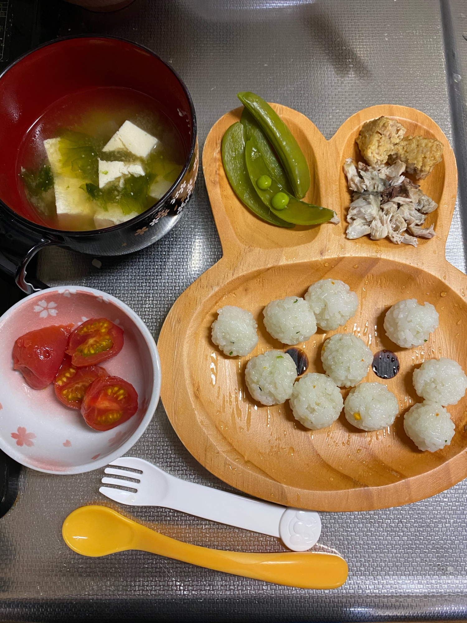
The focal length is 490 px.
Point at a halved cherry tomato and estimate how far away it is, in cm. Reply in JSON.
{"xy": [40, 354], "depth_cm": 20.5}
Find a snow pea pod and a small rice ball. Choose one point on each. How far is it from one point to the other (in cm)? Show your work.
Snow pea pod: at (242, 176), depth ≈ 24.3 cm
Small rice ball: at (315, 401), depth ≈ 22.4 cm
Offset across the image ≈ 11.3 cm
Depth offset = 24.3 − 22.4 = 1.9 cm
Total distance = √(offset across the image² + depth offset²) = √(11.3² + 1.9²) = 11.5 cm
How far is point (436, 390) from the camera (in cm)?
22.7
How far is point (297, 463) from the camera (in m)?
0.231
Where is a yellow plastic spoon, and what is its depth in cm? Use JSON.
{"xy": [136, 535], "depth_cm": 22.8}
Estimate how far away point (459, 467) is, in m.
0.218
